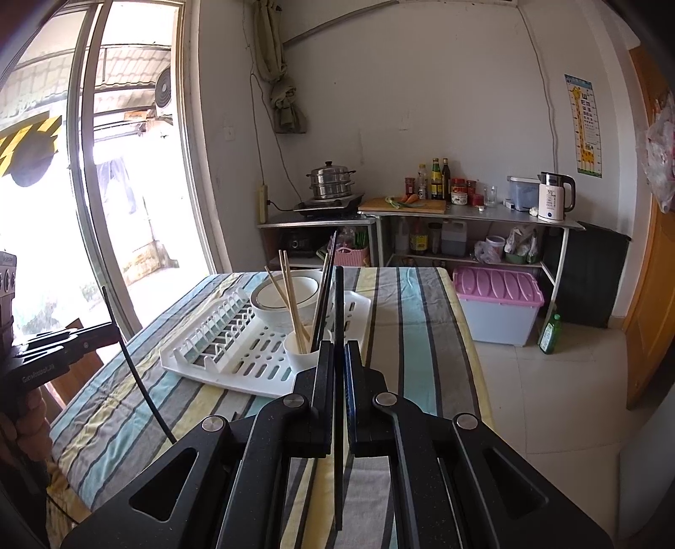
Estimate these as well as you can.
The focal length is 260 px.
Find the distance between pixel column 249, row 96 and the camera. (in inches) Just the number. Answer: 48.4
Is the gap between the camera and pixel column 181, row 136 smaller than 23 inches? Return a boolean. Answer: False
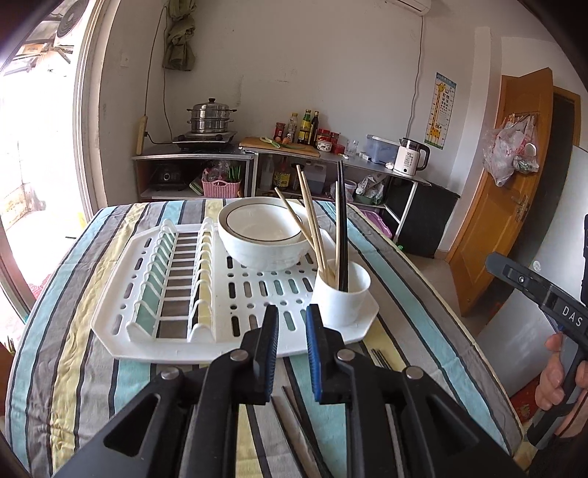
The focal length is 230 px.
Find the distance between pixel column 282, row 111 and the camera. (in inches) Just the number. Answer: 52.9
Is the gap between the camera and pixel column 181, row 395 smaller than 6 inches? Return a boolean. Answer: True
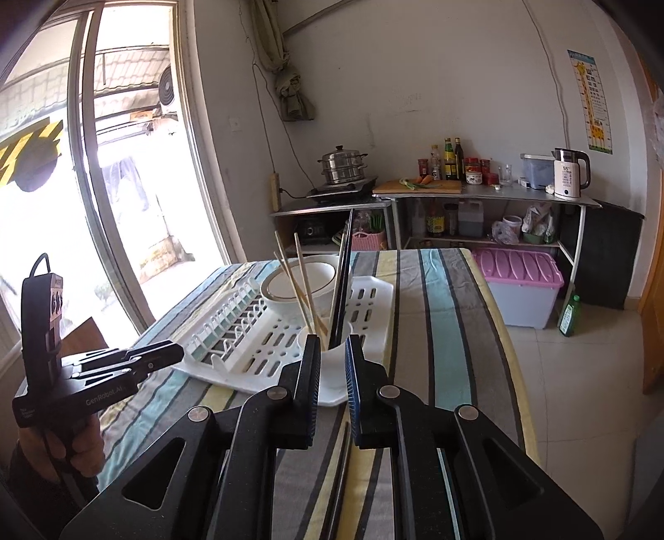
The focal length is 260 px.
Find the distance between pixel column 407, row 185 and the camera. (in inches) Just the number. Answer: 44.2
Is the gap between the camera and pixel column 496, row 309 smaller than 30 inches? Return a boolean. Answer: True
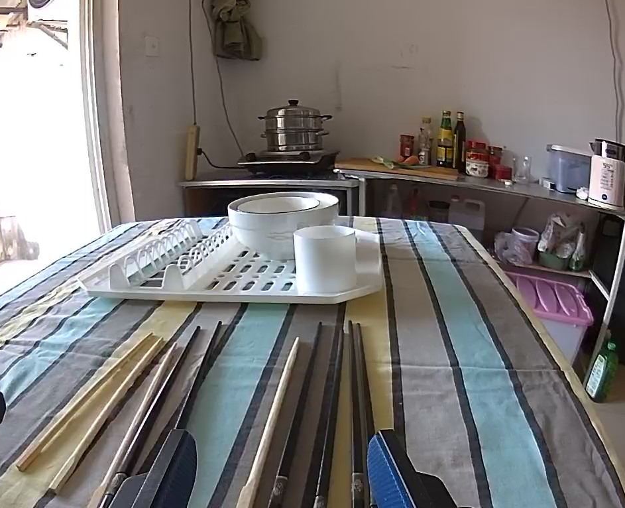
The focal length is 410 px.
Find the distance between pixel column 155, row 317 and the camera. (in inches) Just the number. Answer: 16.0
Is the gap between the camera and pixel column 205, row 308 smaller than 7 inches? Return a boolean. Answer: False
